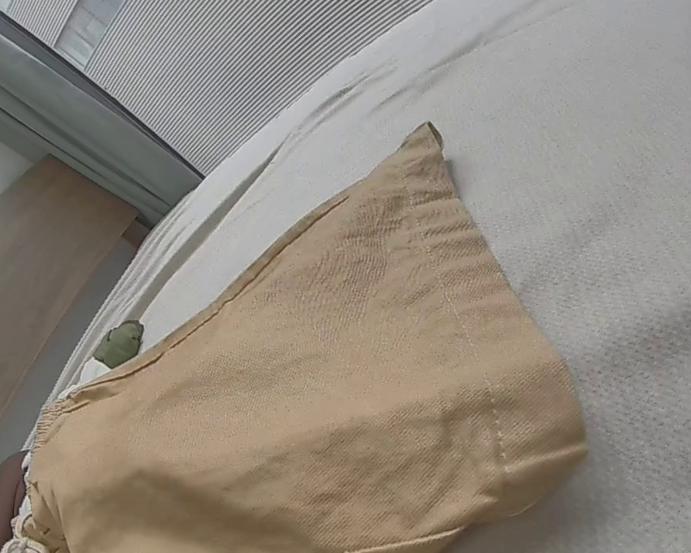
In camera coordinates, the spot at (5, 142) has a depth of 115 cm.
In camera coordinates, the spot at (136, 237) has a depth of 135 cm.
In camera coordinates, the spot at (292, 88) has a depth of 116 cm.
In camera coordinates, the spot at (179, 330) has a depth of 35 cm.
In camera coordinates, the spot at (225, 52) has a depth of 112 cm.
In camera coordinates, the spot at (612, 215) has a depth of 13 cm.
